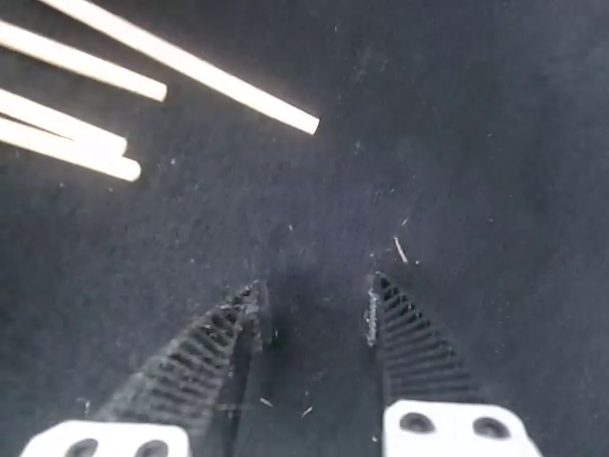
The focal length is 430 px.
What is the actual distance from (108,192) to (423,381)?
98 mm

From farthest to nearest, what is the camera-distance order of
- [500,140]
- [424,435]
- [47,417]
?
[500,140] → [47,417] → [424,435]

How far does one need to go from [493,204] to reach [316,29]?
3.20 inches

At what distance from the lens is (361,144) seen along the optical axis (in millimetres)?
138

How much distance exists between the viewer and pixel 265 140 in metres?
0.134

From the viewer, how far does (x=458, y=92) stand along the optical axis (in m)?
0.144

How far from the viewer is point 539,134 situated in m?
0.148

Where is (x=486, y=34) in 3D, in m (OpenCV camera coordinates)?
(0.064, -0.064, 0.147)

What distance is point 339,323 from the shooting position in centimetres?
13.5

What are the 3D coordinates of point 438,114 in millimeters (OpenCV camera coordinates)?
(46, -35, 143)

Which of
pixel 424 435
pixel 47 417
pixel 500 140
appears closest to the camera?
pixel 424 435

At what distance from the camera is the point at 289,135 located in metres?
0.135

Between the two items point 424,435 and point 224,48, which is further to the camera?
point 224,48

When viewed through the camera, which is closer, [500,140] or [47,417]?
[47,417]

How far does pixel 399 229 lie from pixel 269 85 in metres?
0.061

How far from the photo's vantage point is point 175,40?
13.1 centimetres

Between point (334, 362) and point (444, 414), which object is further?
point (334, 362)

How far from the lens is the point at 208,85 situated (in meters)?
0.132

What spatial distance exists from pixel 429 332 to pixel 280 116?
0.252 ft

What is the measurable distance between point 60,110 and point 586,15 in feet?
0.587

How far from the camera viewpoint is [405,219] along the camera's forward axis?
0.139 meters

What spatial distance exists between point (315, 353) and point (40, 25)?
4.98 inches

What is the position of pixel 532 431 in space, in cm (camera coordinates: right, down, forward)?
(7.7, 6.9, 14.2)
